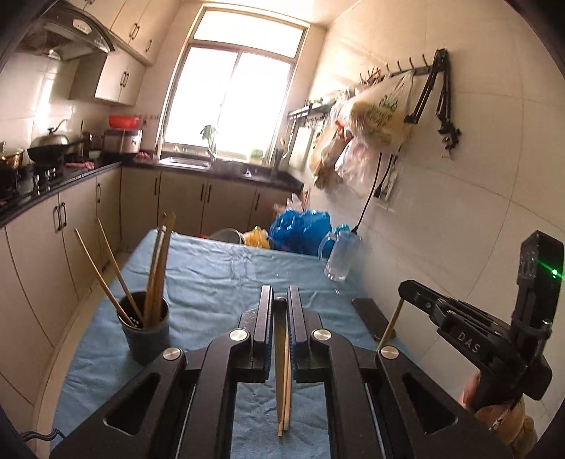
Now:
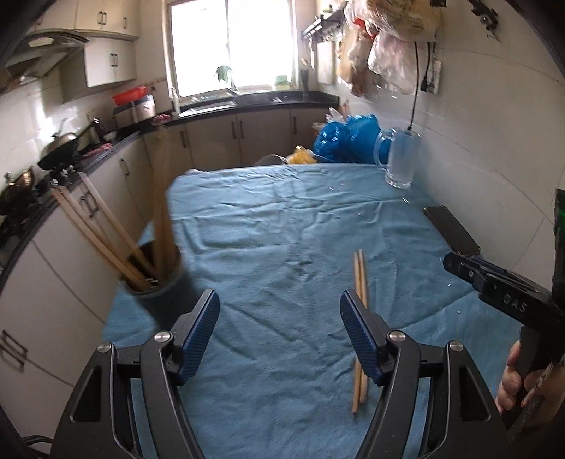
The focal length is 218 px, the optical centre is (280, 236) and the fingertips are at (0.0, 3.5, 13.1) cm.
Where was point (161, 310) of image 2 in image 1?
[136, 346]
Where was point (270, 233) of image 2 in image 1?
[224, 304]
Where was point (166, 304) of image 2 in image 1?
[143, 342]
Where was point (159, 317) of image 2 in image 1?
[133, 350]
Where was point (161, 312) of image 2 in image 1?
[135, 347]
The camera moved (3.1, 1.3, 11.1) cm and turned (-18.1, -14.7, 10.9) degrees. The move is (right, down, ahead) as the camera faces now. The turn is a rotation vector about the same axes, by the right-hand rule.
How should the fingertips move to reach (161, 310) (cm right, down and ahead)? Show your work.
Same point in image 1: (136, 346)
Lens distortion: too large to triangulate
Depth: about 19.3 cm
Right of the camera: about -12.4 cm
Down from the camera: about 7.8 cm
From the fingertips = (right, down, depth) - fingertips = (-12.4, 7.8, 19.3) - (0.0, 3.5, 13.1) = (-12.4, 4.3, 6.2) cm
If I closed now, would that point be between the fingertips? no
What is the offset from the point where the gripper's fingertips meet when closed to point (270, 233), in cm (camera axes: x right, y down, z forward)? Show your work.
Same point in image 1: (224, 304)
Lens distortion: too large to triangulate
Depth: about 38.1 cm
Right of the camera = (x - centre x) * depth / focal length = (270 - 280) * 38.1 / 218 = -1.7 cm
Down from the camera = (y - centre y) * depth / focal length = (233 - 236) * 38.1 / 218 = -0.5 cm
From the fingertips = (right, down, depth) - fingertips = (-1.7, -0.5, 38.1) - (0.0, 3.5, 13.1) = (-1.7, -4.0, 25.0) cm
If I closed now, would that point be between the fingertips? no
